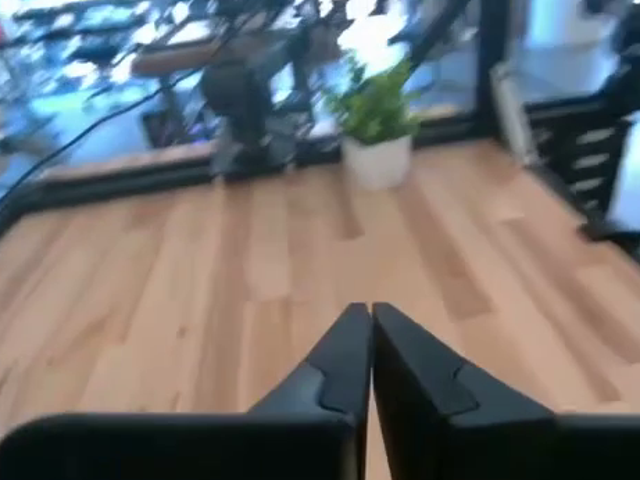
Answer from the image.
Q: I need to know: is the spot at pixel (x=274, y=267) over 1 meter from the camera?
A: No.
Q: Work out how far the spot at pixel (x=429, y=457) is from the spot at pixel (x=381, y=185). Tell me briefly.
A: About 0.528 meters.
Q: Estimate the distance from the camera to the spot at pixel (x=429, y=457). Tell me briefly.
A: Approximately 0.063 meters.
